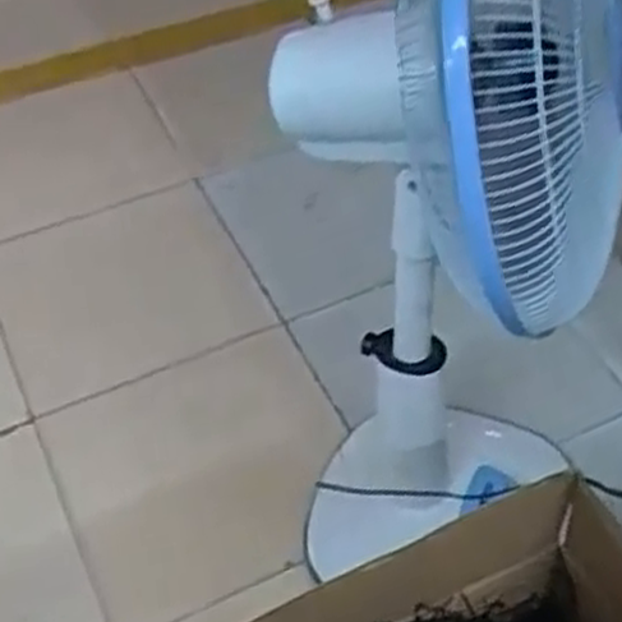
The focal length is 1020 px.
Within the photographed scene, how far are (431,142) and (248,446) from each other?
843mm

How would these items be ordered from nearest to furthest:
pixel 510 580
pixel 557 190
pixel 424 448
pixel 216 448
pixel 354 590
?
pixel 557 190
pixel 354 590
pixel 510 580
pixel 424 448
pixel 216 448

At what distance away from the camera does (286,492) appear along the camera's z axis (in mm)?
1465

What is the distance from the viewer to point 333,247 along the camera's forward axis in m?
1.719

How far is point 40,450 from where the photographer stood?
1530 mm

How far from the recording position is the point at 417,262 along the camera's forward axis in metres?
1.007

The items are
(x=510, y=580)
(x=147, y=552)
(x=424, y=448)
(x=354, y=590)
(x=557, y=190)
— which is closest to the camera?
(x=557, y=190)

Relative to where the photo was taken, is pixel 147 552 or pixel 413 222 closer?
pixel 413 222

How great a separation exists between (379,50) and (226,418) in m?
0.888

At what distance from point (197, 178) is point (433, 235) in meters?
0.956

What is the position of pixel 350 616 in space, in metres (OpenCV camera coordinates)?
(0.038, 0.289, 0.963)

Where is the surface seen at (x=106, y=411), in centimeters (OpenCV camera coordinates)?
(-30.6, 15.2, 157.3)

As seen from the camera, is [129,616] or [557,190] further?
[129,616]

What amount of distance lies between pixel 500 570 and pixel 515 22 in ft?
2.017

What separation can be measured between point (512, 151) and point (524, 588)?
0.625 m

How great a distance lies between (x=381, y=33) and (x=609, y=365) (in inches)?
31.81

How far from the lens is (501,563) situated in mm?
1039

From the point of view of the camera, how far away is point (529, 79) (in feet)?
2.074

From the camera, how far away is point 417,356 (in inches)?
44.14

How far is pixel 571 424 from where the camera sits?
1460mm

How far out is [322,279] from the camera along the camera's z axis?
1.686m

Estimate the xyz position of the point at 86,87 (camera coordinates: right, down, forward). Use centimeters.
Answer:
(-47.1, -47.2, 221.1)

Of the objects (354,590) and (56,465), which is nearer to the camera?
(354,590)
